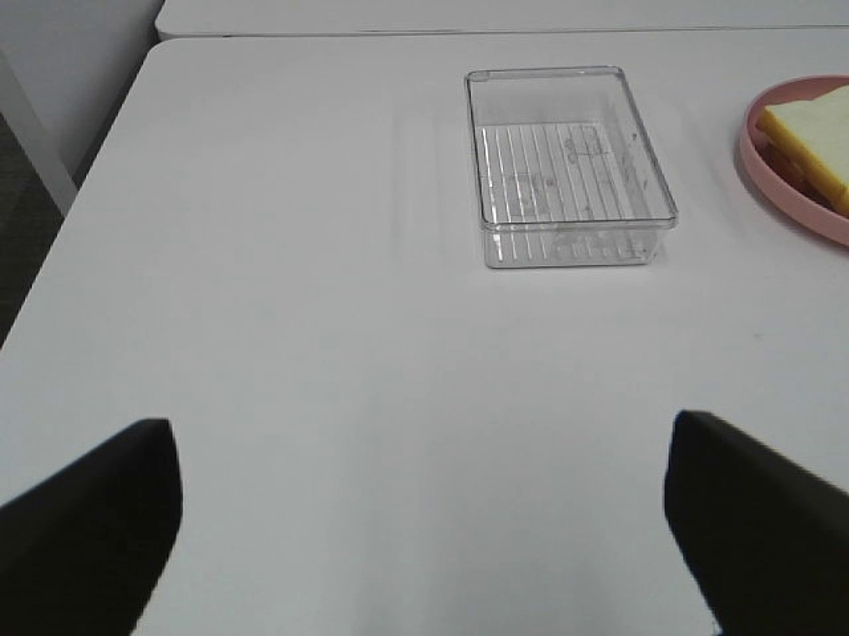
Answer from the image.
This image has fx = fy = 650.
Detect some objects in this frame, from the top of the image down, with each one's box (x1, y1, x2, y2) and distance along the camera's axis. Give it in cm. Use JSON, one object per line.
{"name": "wire dish rack", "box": [467, 68, 677, 268], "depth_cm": 54.7}
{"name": "pink plate", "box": [739, 76, 849, 246], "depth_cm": 54.8}
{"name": "bread slice", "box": [756, 85, 849, 217], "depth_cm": 51.6}

